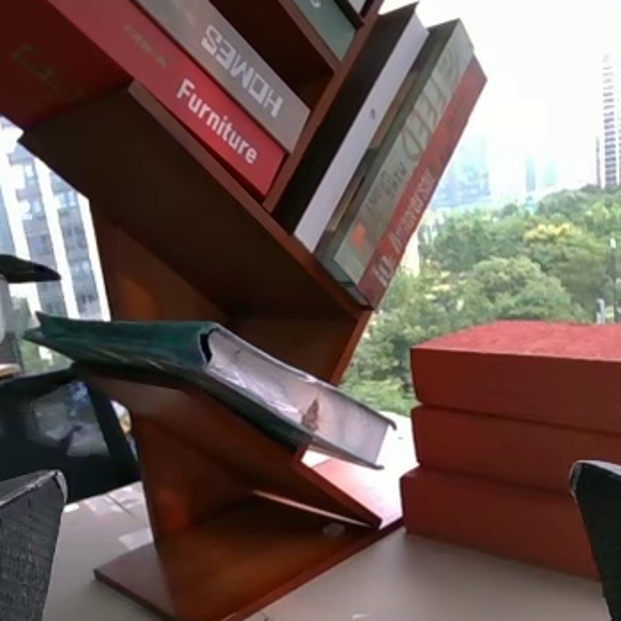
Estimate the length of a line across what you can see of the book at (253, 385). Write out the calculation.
Actual size ≈ 19.6 cm
Endpoints: (92, 321), (384, 437)
Size in pixels = √((384 − 92)² + (437 − 321)²) = 314 px
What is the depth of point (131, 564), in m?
0.585
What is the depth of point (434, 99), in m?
0.488
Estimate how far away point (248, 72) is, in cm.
42.0
